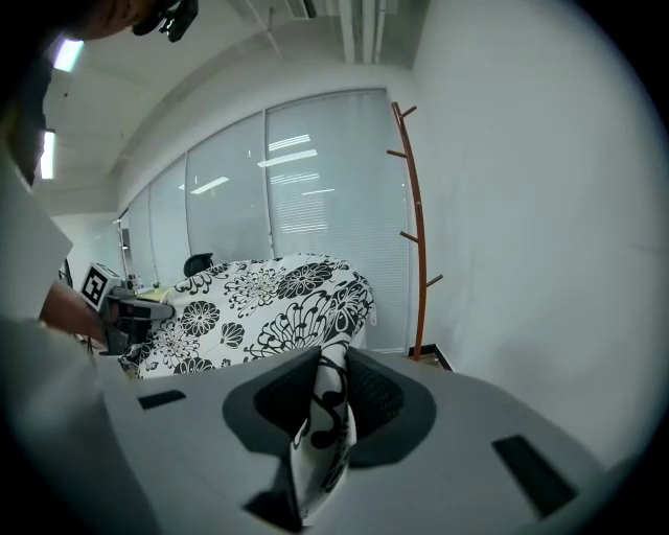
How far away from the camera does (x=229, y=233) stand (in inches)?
47.50

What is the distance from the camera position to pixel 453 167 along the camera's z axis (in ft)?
2.252

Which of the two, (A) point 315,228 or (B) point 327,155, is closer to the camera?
(B) point 327,155

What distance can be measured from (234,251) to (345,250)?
0.967 metres

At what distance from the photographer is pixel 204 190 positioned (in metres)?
1.091

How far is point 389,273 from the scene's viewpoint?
114.9 centimetres

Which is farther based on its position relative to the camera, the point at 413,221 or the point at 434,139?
the point at 413,221

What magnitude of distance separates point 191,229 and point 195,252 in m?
0.239

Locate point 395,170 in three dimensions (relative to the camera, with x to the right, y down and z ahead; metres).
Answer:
(0.365, -0.585, 0.817)

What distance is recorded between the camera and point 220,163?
3.226 feet

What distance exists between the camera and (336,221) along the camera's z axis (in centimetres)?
108.9

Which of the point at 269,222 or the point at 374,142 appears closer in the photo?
the point at 374,142

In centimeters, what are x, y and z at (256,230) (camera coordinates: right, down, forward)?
(-62.2, -30.9, 117.2)

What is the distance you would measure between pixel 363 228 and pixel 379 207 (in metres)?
0.182

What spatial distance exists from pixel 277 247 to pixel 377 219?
0.796 meters

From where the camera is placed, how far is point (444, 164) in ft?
2.287

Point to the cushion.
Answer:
[325,408]

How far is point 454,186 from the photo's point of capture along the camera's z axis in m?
0.752
